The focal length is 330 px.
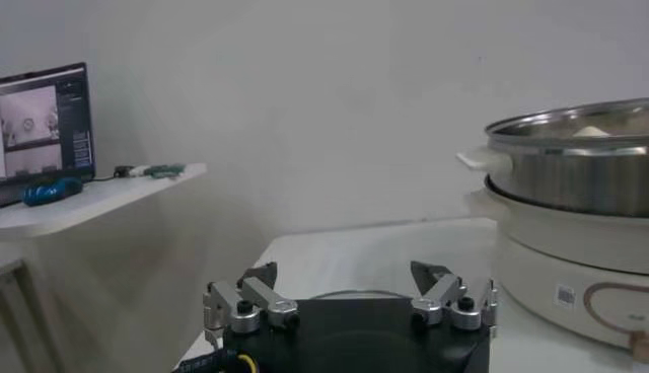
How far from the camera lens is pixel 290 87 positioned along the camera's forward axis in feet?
2.37

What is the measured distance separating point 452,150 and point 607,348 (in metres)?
0.44

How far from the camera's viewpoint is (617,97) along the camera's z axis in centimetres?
62.5

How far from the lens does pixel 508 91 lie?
65.4cm

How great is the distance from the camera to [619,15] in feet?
1.94

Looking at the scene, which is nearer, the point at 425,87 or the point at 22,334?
the point at 425,87

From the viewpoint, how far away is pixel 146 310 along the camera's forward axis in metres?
0.95

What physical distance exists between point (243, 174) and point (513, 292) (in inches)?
23.52

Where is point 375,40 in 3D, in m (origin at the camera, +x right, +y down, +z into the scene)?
(0.097, -0.302, 0.671)

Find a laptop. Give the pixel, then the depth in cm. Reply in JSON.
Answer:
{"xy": [43, 117], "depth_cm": 71.9}

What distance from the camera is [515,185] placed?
1.217 ft

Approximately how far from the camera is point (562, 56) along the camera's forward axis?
62.3 cm

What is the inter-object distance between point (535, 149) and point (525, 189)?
0.05 meters

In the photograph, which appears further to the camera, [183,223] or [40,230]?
[183,223]

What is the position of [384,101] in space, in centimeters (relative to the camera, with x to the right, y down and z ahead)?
(12.0, -18.4, 69.8)

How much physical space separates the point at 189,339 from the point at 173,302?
12.0 cm

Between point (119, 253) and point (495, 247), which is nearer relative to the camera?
point (495, 247)

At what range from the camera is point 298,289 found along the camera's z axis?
1.807 feet

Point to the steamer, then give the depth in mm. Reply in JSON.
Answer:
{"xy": [573, 152], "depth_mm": 303}
